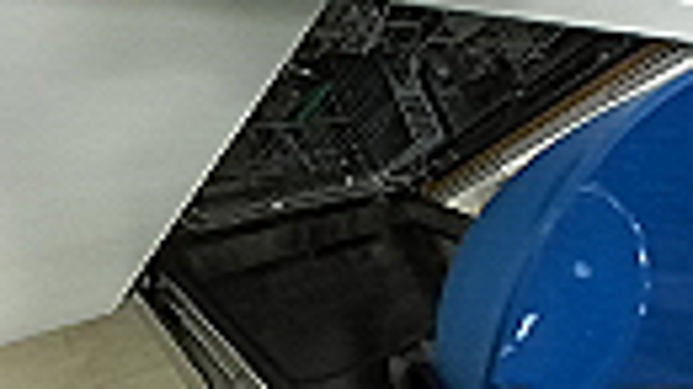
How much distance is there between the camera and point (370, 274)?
828mm

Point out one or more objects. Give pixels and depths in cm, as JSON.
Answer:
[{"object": "blue bowl", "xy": [658, 247], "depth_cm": 20.5}]

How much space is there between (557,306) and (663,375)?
4.8 cm

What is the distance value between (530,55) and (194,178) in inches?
20.76

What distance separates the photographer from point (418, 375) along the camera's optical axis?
114mm

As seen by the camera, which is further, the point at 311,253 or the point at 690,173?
the point at 311,253

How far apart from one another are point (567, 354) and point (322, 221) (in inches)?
24.64

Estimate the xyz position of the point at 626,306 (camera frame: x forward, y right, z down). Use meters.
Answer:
(0.210, 0.122, 0.049)

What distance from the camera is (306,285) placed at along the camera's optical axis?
0.75 m

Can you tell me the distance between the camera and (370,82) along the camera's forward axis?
86.8 centimetres

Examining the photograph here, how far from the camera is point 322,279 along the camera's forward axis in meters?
0.78

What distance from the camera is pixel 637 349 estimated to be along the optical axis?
21.0 centimetres

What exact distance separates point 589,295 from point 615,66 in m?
0.56

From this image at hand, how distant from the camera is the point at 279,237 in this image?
29.83 inches

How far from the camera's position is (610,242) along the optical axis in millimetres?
201

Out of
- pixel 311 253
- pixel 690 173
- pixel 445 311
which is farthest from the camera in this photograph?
pixel 311 253

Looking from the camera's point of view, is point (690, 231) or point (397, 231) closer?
point (690, 231)

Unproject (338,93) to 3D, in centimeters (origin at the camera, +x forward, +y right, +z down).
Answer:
(92.1, -1.5, -19.5)
